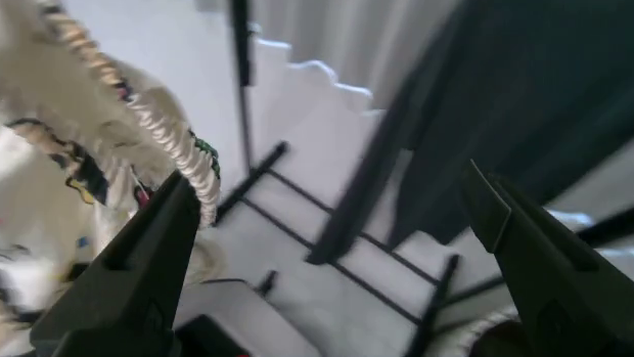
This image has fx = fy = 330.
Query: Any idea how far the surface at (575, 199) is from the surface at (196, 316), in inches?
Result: The distance is about 52.4 inches.
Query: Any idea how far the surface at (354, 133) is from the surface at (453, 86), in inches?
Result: The distance is about 38.9 inches.
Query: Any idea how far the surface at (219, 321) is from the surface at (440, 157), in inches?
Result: The distance is about 22.5 inches.
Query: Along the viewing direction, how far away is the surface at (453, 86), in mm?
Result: 337 millimeters from the camera.
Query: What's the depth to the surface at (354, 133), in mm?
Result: Somewhere near 1322 millimeters.
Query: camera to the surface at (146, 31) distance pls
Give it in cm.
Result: Around 144.1 centimeters.
